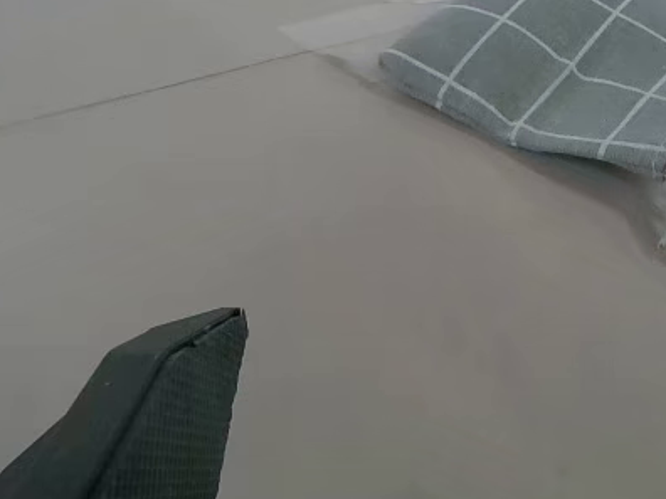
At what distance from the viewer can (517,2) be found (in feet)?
0.92

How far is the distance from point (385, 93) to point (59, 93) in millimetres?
116

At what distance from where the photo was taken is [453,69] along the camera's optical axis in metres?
0.26

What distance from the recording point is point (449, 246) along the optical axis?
0.648 feet

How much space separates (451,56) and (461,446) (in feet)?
0.57

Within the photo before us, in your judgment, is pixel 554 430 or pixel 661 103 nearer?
pixel 554 430

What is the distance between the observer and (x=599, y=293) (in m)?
0.19

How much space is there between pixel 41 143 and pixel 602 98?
200 mm

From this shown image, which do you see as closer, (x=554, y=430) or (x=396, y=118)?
(x=554, y=430)

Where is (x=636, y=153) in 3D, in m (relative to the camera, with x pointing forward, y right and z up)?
(0.218, 0.104, 0.033)

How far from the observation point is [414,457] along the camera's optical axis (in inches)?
5.62

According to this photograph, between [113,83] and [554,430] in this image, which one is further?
[113,83]

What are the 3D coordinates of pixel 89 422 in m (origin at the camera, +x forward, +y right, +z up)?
(0.068, -0.024, -0.017)

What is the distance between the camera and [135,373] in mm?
75

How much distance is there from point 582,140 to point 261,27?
0.14 metres

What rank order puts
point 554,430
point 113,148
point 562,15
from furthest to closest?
point 562,15 → point 113,148 → point 554,430

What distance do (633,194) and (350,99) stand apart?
10.9cm

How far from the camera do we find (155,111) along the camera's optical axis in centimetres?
24.0

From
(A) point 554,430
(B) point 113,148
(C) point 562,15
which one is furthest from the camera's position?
(C) point 562,15

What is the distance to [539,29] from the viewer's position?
27.0cm

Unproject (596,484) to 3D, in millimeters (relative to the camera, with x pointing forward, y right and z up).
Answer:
(139, 58, -53)

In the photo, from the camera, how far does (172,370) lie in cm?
7.8

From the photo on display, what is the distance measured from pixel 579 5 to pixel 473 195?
123 millimetres
